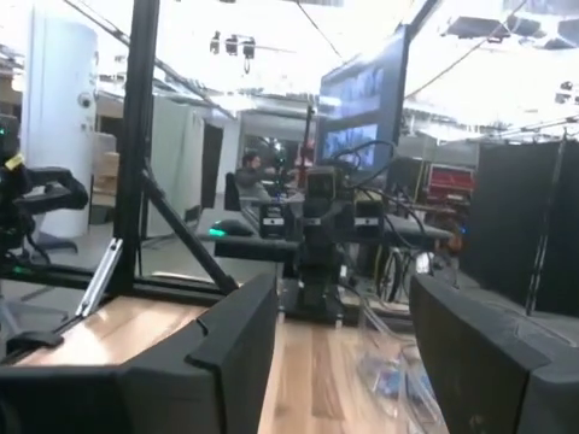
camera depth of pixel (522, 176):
148.7 inches
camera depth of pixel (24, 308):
25.8 inches
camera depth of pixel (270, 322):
3.7 inches
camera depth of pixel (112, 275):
29.4 inches
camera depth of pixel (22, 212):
30.2 inches
